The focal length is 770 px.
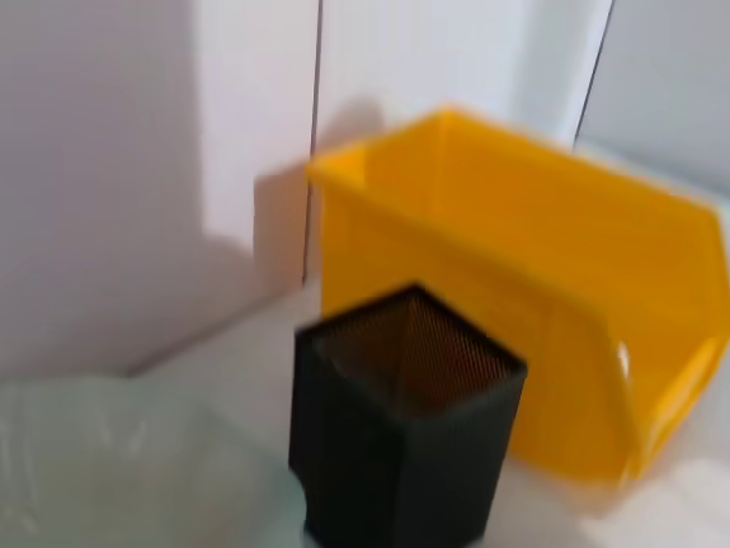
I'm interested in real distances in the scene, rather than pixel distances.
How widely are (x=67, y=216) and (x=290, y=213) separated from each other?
15.9cm

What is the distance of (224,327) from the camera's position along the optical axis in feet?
1.610

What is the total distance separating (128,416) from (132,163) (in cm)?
12.5

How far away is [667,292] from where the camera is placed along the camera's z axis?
18.13 inches

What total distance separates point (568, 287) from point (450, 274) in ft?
0.217

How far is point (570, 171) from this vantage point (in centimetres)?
46.8

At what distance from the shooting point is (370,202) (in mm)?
408

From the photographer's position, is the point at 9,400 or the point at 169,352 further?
the point at 169,352

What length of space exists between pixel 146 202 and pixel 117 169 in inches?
1.09

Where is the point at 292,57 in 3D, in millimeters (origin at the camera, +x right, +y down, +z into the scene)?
(-41, -122, 439)

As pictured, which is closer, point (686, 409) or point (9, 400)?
point (9, 400)

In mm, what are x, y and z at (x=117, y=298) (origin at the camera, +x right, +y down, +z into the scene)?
(-134, 13, 418)

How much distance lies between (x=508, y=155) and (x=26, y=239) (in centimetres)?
28.4

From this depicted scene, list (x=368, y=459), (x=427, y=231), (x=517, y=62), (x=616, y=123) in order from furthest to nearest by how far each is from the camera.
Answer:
(x=616, y=123), (x=517, y=62), (x=427, y=231), (x=368, y=459)

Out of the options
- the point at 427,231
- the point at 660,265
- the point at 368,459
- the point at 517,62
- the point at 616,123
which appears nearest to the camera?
the point at 368,459

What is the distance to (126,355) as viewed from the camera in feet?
1.455

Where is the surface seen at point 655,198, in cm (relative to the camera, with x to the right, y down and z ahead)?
(16.5, -4.3, 44.4)

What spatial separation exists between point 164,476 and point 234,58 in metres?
0.213

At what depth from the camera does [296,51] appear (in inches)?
17.25

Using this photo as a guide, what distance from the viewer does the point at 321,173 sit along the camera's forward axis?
0.417 meters

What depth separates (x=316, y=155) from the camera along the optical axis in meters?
0.493

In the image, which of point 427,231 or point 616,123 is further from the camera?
point 616,123

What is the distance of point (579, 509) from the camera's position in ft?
1.320
